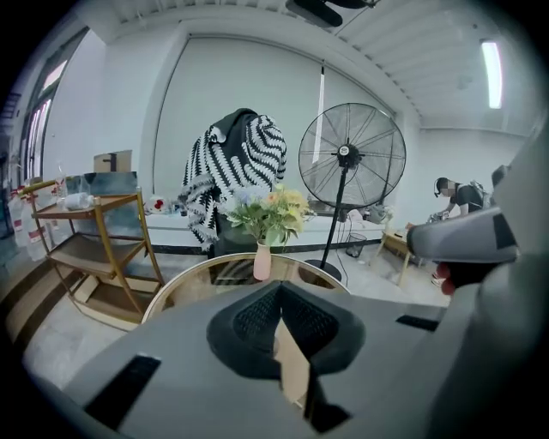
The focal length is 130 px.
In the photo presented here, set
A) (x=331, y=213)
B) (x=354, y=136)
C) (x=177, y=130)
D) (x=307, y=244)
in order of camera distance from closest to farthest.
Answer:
(x=354, y=136) → (x=177, y=130) → (x=307, y=244) → (x=331, y=213)

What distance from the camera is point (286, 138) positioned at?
4.027ft

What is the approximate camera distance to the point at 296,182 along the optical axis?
1411 mm

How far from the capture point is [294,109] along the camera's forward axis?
45.07 inches

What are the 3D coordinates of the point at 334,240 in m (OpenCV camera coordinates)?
(0.772, 0.278, 1.592)

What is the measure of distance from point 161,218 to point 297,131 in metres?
1.609

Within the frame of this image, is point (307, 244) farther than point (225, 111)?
Yes

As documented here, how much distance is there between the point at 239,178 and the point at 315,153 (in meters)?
0.608

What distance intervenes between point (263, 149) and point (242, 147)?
111mm

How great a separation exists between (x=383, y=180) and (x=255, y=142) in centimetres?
79.3

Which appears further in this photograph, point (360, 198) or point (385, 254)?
point (385, 254)

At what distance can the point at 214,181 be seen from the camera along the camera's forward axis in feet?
2.005

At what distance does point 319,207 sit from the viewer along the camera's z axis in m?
1.744

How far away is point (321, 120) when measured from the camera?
31.66 inches

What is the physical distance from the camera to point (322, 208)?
5.835 ft

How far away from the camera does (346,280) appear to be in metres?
1.077

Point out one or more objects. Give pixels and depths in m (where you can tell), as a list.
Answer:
- pedestal fan [350, 153]: 0.748 m
- black-and-white striped garment [236, 164]: 0.640 m
- wooden shelf cart [94, 249]

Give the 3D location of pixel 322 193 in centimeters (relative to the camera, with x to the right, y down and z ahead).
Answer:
(34.7, -19.5, 92.9)
